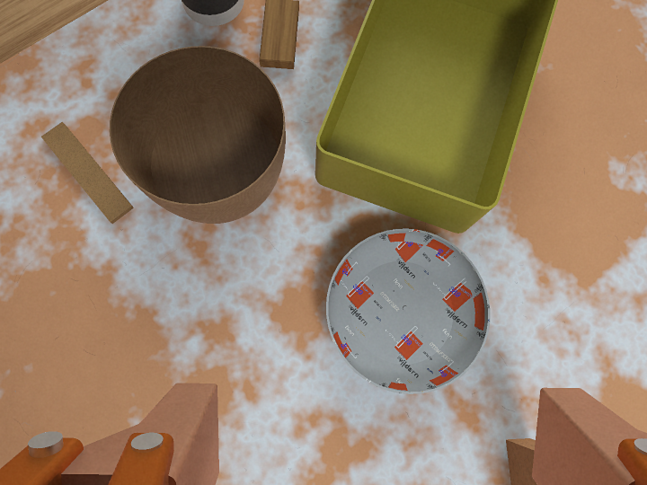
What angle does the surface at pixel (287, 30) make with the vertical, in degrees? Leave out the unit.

90

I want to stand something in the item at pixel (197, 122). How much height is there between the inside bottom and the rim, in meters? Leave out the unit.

0.071

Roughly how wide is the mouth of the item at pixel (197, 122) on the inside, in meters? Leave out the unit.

0.123

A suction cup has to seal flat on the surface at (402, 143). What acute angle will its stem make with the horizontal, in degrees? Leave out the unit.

90

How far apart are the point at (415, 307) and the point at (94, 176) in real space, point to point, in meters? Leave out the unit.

0.287

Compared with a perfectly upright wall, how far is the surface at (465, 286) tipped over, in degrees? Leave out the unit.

43

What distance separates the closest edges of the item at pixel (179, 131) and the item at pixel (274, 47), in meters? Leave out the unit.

0.042

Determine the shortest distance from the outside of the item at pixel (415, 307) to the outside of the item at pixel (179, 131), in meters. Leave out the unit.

0.079

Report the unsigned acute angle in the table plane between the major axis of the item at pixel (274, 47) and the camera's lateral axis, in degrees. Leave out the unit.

86

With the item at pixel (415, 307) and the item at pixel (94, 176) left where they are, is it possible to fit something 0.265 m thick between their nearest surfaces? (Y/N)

N

